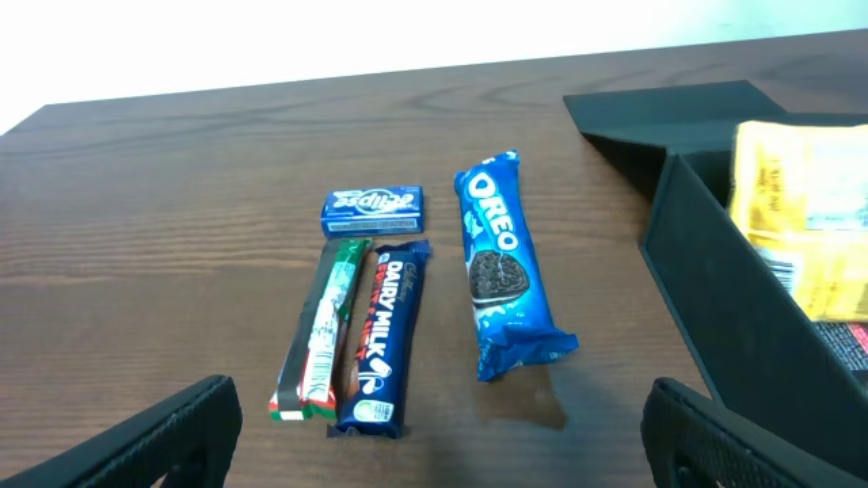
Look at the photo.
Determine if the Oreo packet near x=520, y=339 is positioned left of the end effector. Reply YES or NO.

NO.

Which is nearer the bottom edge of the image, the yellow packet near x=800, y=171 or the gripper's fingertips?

The gripper's fingertips.

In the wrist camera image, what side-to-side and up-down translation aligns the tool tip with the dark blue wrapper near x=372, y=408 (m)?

0.033 m left and 0.102 m down.

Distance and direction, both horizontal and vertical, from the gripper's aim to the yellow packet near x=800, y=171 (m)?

0.181 m right and 0.010 m up.

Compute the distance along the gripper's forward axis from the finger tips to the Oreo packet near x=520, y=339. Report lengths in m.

Around 0.114 m.

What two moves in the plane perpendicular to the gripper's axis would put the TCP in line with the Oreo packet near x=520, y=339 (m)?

0.043 m right and 0.073 m down.

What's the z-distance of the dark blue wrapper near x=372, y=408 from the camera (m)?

Around 0.225 m.

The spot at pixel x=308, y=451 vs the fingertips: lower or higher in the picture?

Lower.

